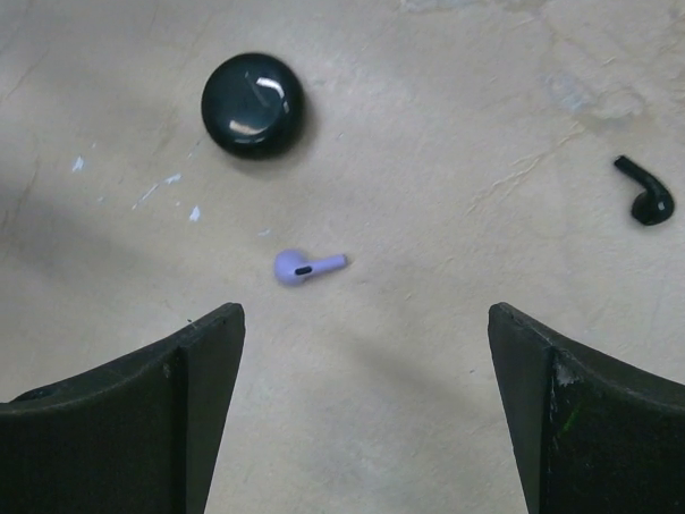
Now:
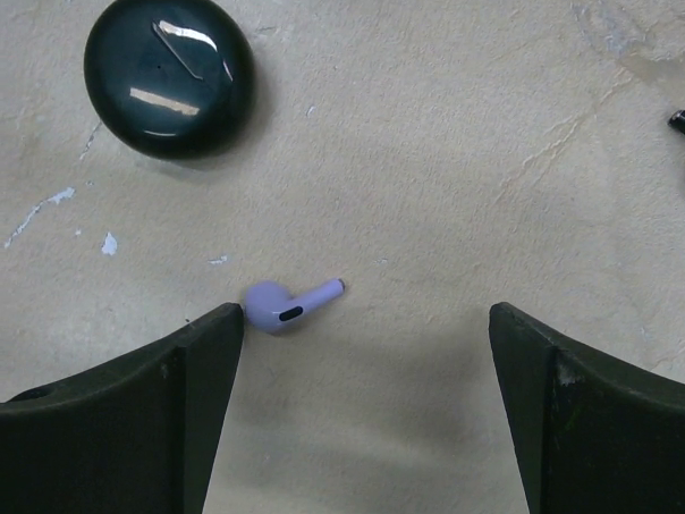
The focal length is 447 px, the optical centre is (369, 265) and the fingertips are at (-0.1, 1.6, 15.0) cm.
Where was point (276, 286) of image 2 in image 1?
[299, 255]
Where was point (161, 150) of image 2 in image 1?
[238, 153]
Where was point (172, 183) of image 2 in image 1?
[242, 176]
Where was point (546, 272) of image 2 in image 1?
[504, 271]
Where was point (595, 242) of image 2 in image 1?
[548, 252]
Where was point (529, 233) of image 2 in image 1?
[493, 238]
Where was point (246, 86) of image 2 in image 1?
[297, 116]
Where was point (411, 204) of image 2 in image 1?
[404, 207]
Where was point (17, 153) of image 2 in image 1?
[153, 150]
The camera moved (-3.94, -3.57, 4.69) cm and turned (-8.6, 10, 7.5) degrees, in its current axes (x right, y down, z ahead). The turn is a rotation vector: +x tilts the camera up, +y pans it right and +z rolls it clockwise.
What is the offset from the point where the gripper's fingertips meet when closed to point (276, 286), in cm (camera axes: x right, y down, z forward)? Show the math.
Match in image 1: (299, 255)
Lens distortion: small
Corrected for the turn = (299, 255) rotated by (8.6, -10, -7.5) degrees = (209, 200)
Shift in y = 200 - 286 = -86 px
Pixels from centre = 200 - 265 = -65 px
Depth = (focal length · move down - pixels from centre · move ahead) / shift = (447 · (-3.57) - (-65) · 4.69) / (-86) = (-1595.79 - (-304.85)) / (-86) = -1290.94 / (-86) = 15.0 cm
Right of the camera = (x - centre x) · depth / focal length = (276 - 369) · 15.0 / 447 = -3.1 cm
Down from the camera = (y - centre y) · depth / focal length = (286 - 265) · 15.0 / 447 = 0.7 cm
Offset = (right, down, depth) - fingertips = (-3.1, 0.7, 15.0) - (-0.1, 1.6, 15.0) = (-3.0, -0.9, 0.0) cm
Would closing now pinch that exact spot? maybe
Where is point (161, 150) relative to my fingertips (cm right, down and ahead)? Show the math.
Match in image 1: (238, 153)
Lens distortion: small
Corrected for the turn = (238, 153) rotated by (8.6, -10, -7.5) degrees = (118, 93)
Shift in y = 93 - 150 = -57 px
Pixels from centre = 93 - 265 = -172 px
Depth = (focal length · move down - pixels from centre · move ahead) / shift = (447 · (-3.57) - (-172) · 4.69) / (-57) = (-1595.79 - (-806.68)) / (-57) = -789.11 / (-57) = 13.8 cm
Right of the camera = (x - centre x) · depth / focal length = (161 - 369) · 13.8 / 447 = -6.4 cm
Down from the camera = (y - centre y) · depth / focal length = (150 - 265) · 13.8 / 447 = -3.6 cm
Offset = (right, down, depth) - fingertips = (-6.4, -3.6, 13.8) - (-0.1, 1.6, 15.0) = (-6.3, -5.2, -1.2) cm
Would closing now pinch that exact spot? no
